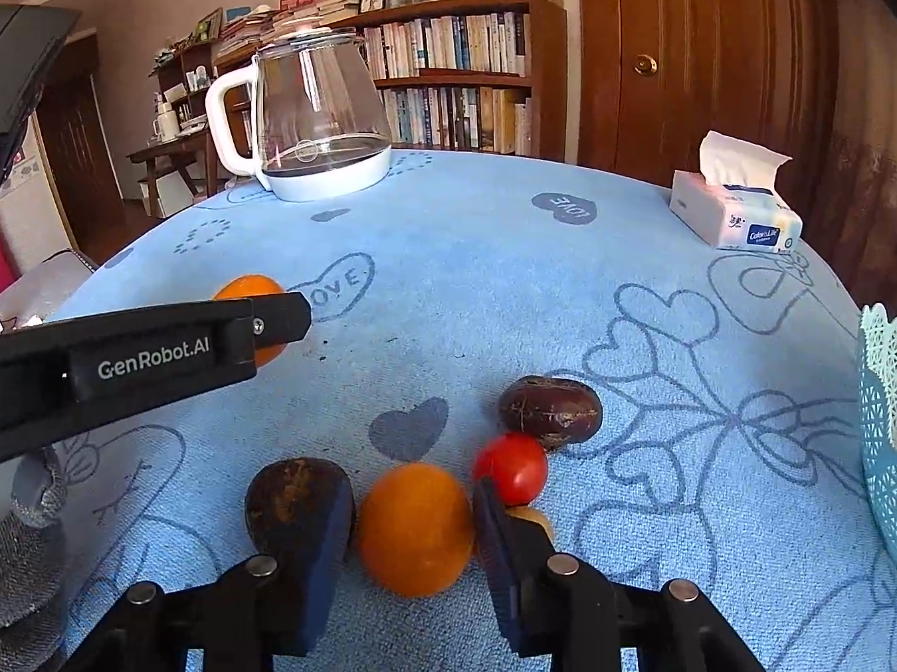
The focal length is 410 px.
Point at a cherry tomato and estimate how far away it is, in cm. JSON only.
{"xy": [513, 467], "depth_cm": 13.5}
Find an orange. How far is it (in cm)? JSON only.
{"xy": [413, 536], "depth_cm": 10.5}
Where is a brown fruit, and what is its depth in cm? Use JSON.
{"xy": [287, 503], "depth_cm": 13.0}
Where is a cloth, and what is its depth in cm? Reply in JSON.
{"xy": [480, 284], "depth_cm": 24.6}
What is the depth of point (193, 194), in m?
2.60
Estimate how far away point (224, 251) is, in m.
0.32
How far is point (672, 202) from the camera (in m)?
0.33
